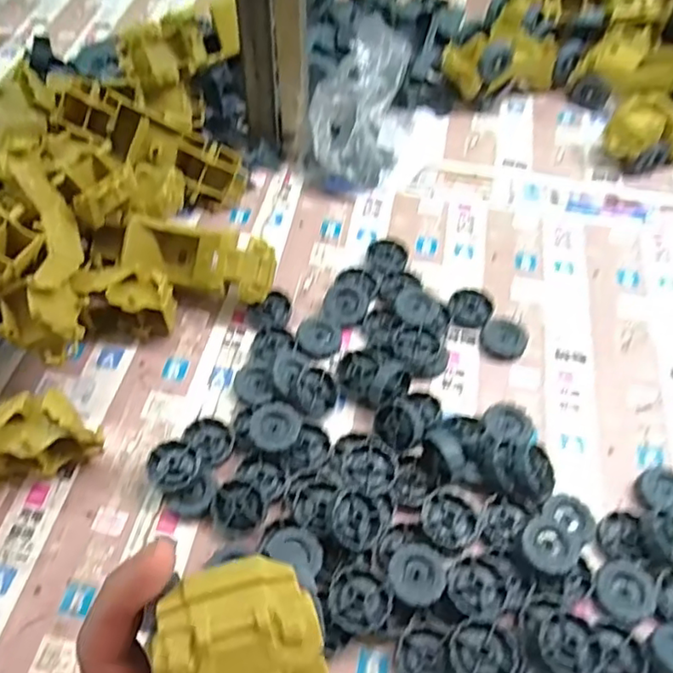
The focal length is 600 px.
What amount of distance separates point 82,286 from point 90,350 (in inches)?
2.55

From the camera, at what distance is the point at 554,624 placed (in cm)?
37.9

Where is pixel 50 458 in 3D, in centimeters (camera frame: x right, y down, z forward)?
(-20.9, 8.9, 42.2)

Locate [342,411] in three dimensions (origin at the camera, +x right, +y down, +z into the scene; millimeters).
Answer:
(4, 61, 480)

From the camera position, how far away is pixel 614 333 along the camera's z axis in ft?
1.792

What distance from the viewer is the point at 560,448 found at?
0.476 metres

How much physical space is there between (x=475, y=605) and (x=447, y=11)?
0.664 metres

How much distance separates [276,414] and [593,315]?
30.6 cm

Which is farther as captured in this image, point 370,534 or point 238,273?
point 238,273

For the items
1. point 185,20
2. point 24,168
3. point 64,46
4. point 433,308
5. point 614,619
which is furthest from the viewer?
point 64,46

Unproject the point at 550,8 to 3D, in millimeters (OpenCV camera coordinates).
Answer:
(253, -388, 757)

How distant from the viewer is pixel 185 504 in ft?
1.348

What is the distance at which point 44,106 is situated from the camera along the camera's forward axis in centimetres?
53.5

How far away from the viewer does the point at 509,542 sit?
417mm

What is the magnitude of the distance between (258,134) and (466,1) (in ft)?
1.483

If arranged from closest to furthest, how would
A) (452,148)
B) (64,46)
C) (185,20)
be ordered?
1. (185,20)
2. (452,148)
3. (64,46)

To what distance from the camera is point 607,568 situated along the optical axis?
41.0 centimetres

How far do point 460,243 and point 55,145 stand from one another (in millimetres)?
379

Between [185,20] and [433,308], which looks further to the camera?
[185,20]

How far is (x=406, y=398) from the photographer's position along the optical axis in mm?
477

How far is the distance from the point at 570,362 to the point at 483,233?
0.161 metres

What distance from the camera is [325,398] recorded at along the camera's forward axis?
1.558ft
